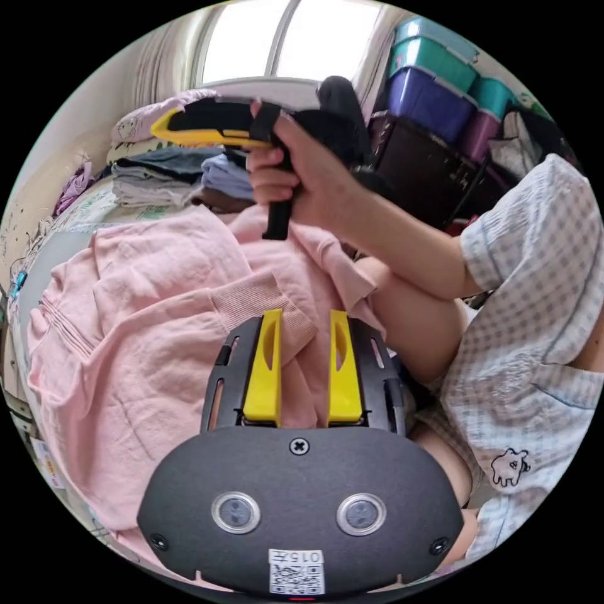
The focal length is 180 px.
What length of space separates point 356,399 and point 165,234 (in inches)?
15.85

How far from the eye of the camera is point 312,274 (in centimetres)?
24.4

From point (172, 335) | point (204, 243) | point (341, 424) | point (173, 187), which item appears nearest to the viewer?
point (341, 424)

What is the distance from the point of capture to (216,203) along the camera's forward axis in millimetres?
338

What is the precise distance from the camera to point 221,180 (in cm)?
32.7

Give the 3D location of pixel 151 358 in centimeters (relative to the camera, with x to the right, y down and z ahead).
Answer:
(-18.1, 6.1, 15.9)

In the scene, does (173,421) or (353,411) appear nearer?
(353,411)

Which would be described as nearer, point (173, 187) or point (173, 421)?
point (173, 421)

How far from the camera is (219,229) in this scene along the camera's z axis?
257mm

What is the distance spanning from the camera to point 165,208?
0.359 metres

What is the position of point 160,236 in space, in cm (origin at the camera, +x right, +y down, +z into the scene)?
(-28.1, -13.8, 26.2)

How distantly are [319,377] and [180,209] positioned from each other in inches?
20.00

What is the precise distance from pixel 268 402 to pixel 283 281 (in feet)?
0.595

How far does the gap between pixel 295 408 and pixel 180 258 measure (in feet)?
0.843

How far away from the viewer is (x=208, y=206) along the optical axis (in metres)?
0.341

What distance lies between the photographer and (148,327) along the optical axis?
0.175m

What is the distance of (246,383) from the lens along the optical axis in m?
0.072

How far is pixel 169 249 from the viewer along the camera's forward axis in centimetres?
23.9

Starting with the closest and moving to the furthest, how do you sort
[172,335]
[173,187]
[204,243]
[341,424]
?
[341,424] < [172,335] < [204,243] < [173,187]

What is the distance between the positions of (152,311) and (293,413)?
0.217m

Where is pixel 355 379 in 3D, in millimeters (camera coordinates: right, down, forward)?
(23, 32, 74)

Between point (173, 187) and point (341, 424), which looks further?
point (173, 187)

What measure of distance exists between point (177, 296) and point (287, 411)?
0.197m
